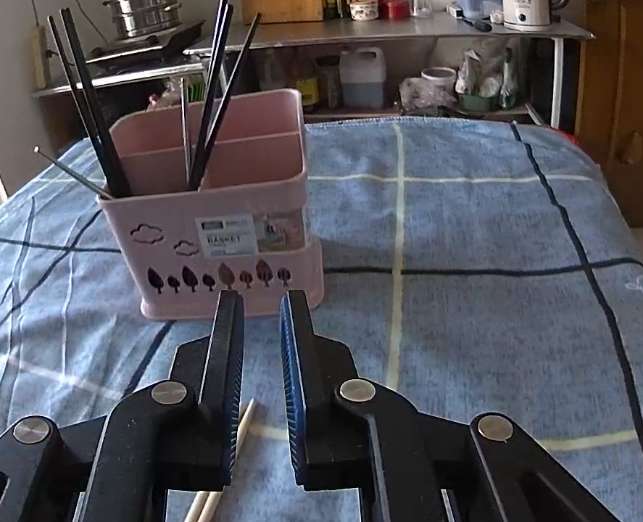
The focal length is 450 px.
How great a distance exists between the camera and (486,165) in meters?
0.48

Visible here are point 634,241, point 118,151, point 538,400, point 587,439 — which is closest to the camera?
point 587,439

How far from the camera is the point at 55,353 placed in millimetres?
302

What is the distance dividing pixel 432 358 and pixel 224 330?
20.6 centimetres

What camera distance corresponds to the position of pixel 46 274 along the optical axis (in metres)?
0.38

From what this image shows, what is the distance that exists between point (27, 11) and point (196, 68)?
737mm

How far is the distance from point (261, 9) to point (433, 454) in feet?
5.39

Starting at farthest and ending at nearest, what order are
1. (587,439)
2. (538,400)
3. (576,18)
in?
(576,18)
(538,400)
(587,439)

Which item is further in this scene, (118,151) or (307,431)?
(118,151)

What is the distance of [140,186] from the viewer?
12.27 inches

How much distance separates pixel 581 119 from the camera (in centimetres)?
121.2

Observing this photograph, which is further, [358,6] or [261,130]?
[358,6]

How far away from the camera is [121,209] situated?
276 mm

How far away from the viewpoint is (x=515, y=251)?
0.35m

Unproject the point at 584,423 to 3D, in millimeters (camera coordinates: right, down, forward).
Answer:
(159, 101, 221)

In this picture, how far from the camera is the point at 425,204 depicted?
42.5 centimetres

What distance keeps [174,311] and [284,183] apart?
0.464 feet

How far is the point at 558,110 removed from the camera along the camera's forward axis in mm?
1119

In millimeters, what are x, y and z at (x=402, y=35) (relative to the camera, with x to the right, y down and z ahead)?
(231, -582, 1057)

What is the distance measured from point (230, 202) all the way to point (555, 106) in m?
1.19

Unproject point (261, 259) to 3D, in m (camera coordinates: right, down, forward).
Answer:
(-0.041, -0.001, 0.308)

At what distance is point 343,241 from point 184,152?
16.1cm
